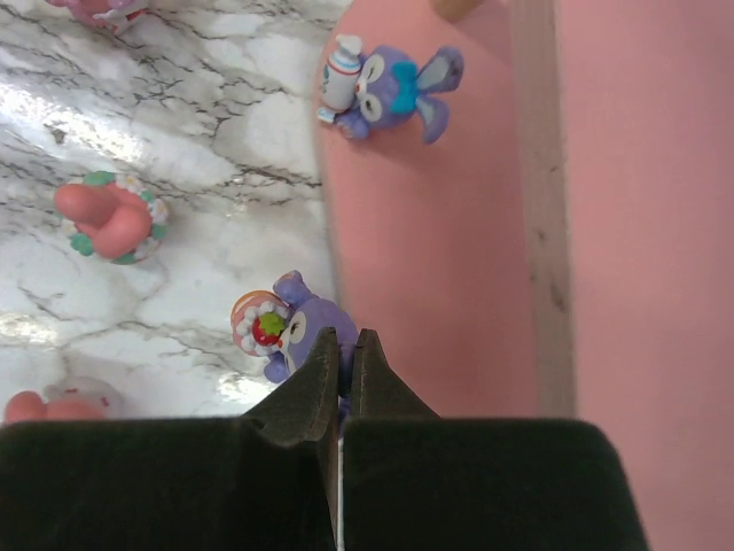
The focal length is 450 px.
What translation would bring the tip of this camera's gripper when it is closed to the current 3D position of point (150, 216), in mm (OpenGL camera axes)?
(-90, 47, -47)

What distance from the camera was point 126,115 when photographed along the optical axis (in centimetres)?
23.4

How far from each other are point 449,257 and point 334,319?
0.132 meters

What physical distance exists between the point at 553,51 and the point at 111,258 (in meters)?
0.184

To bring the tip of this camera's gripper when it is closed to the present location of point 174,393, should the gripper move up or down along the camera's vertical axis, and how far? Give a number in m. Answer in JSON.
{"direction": "down", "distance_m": 0.047}

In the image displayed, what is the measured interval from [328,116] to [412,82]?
0.180 feet

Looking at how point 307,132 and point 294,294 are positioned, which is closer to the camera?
point 294,294

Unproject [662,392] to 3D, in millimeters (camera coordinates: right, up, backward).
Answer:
(77, -30, -118)

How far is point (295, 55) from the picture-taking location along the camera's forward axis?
261mm

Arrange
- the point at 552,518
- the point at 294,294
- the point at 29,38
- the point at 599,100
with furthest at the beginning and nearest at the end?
1. the point at 29,38
2. the point at 294,294
3. the point at 599,100
4. the point at 552,518

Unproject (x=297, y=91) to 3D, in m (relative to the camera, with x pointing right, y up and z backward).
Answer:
(-0.043, 0.110, -0.264)

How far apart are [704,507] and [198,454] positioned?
0.156 metres

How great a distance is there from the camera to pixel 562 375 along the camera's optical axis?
113mm

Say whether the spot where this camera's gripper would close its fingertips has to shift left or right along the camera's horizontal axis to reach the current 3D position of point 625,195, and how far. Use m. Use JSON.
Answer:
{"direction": "right", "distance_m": 0.066}

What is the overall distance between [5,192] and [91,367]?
0.098m

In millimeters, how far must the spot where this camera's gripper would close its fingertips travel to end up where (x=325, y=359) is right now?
38

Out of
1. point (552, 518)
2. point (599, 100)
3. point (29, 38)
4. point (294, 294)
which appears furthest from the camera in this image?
point (29, 38)

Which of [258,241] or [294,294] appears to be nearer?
[294,294]

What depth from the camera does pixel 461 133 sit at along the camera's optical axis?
0.902ft

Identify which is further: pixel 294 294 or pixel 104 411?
pixel 104 411

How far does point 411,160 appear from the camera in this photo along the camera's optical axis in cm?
26.5

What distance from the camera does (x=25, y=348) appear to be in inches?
9.05

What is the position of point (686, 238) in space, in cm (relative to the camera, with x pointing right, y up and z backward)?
(8.0, 1.0, -11.3)

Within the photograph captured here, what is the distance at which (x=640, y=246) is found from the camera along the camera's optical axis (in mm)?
109

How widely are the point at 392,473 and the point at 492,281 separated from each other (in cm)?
27.8

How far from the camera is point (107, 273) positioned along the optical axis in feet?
0.785

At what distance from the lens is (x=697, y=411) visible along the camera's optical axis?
0.123 meters
